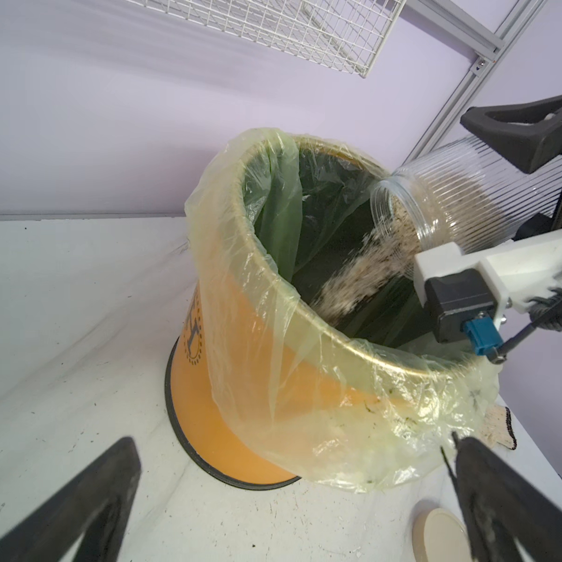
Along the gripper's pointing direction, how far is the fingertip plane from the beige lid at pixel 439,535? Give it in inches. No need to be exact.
6 inches ahead.
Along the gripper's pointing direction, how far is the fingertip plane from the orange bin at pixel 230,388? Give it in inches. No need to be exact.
3 inches ahead.
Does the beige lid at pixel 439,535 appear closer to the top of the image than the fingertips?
No.
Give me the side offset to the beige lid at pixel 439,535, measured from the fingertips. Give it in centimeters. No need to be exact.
For the beige lid at pixel 439,535: 17 centimeters right.
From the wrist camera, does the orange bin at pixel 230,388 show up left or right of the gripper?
The orange bin at pixel 230,388? left.
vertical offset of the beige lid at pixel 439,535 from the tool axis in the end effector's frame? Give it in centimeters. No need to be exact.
The up/down move of the end effector in its own frame that lines it up with the beige lid at pixel 439,535 is 36 centimeters down.
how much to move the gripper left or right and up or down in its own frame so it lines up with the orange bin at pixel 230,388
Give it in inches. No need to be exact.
The sideways and vertical offset from the gripper's axis to the orange bin at pixel 230,388 is 2 inches left and 2 inches down.
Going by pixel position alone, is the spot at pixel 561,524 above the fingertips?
No.
